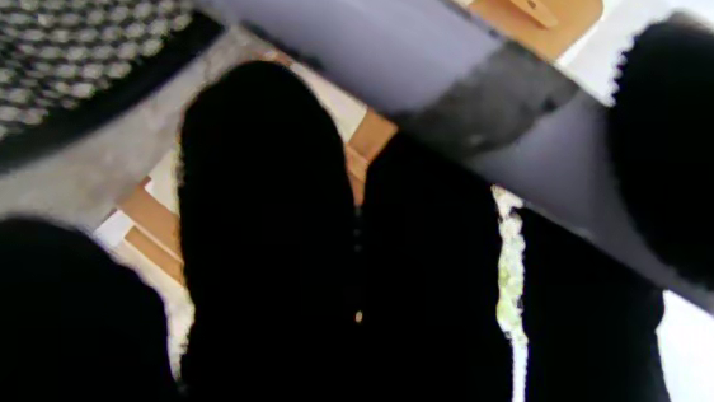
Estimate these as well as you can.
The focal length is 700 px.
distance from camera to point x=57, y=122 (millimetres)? 105 mm
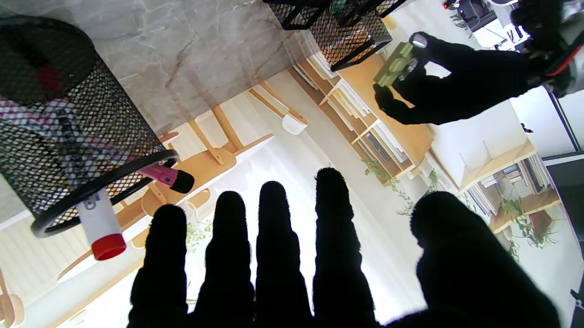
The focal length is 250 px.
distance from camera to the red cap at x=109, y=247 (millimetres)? 116 mm
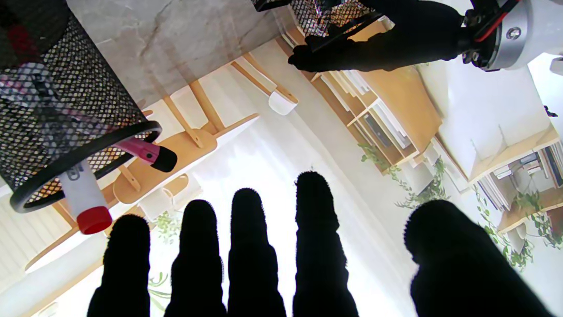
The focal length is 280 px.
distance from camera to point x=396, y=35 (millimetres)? 315 mm
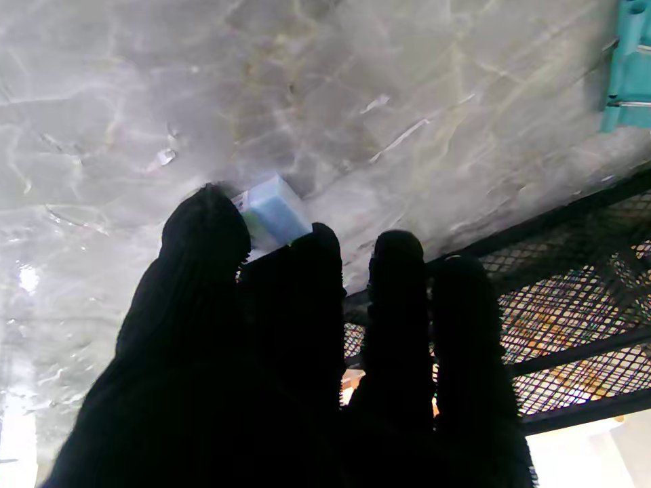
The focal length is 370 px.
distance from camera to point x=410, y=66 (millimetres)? 92 mm
